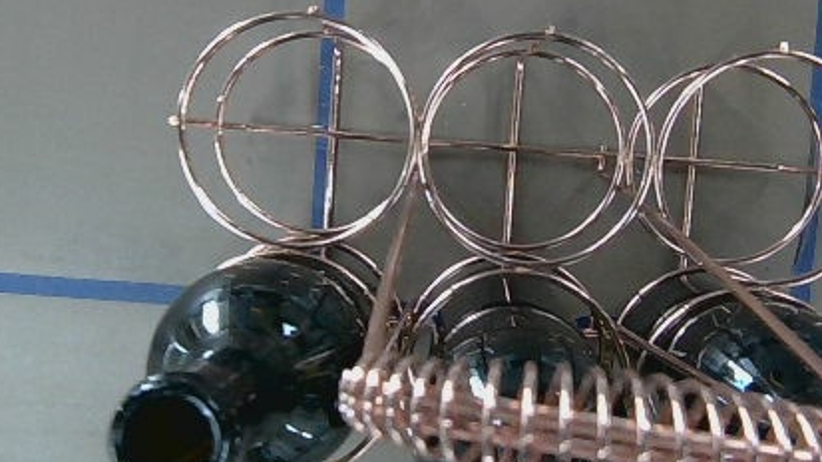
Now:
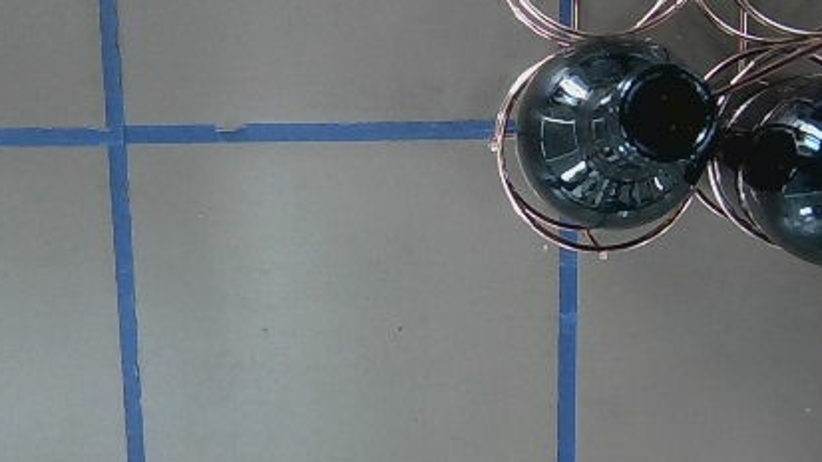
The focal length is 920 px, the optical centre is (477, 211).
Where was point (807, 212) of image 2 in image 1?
out of view
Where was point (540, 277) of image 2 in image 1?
out of view
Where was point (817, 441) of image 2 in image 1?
out of view
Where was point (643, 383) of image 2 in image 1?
out of view
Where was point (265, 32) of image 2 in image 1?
out of view
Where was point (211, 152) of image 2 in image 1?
out of view
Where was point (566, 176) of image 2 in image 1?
hidden
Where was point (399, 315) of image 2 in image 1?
out of view
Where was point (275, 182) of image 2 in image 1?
out of view
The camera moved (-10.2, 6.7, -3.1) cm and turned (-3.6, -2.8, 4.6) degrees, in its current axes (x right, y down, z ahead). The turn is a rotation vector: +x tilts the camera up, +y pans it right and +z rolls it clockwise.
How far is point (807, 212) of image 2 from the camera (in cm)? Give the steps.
Same point in image 1: out of view, so can't triangulate
Estimated depth ≈ 31.9 cm
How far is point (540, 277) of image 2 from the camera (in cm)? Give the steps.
Same point in image 1: out of view, so can't triangulate
Estimated depth ≈ 50.4 cm
